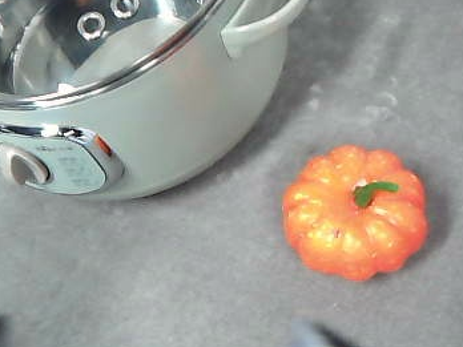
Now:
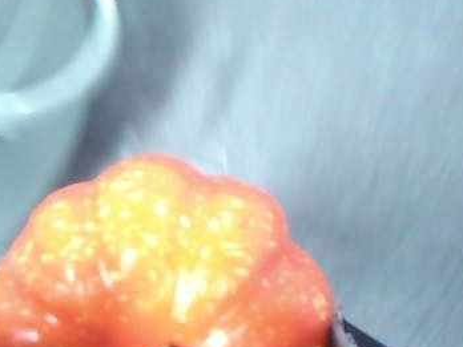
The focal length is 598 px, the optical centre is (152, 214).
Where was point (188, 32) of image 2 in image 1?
[362, 18]
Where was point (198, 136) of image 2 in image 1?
[371, 89]
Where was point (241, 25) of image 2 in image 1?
[406, 9]
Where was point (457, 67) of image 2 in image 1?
out of view
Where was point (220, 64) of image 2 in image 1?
[389, 38]
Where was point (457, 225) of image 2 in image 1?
out of view
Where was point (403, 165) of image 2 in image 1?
out of view
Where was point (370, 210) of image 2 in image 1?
out of view
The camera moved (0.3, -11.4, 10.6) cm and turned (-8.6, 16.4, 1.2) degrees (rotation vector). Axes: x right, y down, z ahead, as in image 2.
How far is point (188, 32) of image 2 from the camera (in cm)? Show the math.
In image 1: (362, 18)
Lens distortion: small
With the camera's turn undone = (362, 18) rotated by (8.6, -16.4, -1.2) degrees = (185, -76)
Parallax in y = -76 - 32 = -108 px
Pixels from centre = -76 - 214 = -290 px
Depth = (focal length · move down - pixels from centre · move ahead) / parallax = (598 · (-11.4) - (-290) · 10.6) / (-108) = (-6817.2 - (-3074)) / (-108) = -3743.2 / (-108) = 34.7 cm
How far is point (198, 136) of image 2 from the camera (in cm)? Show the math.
In image 1: (371, 89)
Lens distortion: small
With the camera's turn undone = (371, 89) rotated by (8.6, -16.4, -1.2) degrees = (192, -1)
Parallax in y = -1 - 136 = -137 px
Pixels from centre = -1 - 214 = -215 px
Depth = (focal length · move down - pixels from centre · move ahead) / parallax = (598 · (-11.4) - (-215) · 10.6) / (-137) = (-6817.2 - (-2279)) / (-137) = -4538.2 / (-137) = 33.1 cm
